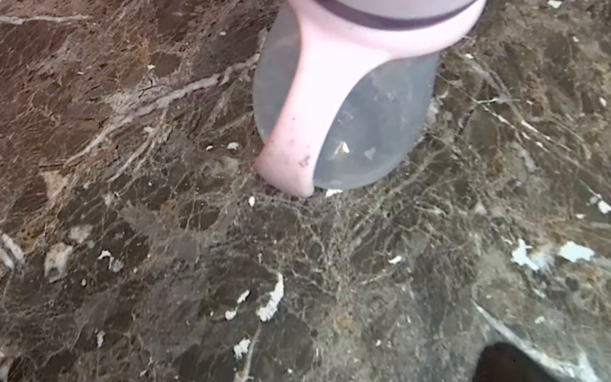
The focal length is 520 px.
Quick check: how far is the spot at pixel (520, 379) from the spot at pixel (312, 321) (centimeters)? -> approx. 16.0 centimeters
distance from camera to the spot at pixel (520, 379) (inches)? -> approx. 3.9 inches
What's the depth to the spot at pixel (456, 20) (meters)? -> approx. 0.147 meters
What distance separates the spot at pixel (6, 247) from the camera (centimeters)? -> approx. 24.2 centimeters
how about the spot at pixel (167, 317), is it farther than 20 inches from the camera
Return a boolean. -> false
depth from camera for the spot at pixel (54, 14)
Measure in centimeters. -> approx. 28.3 centimeters
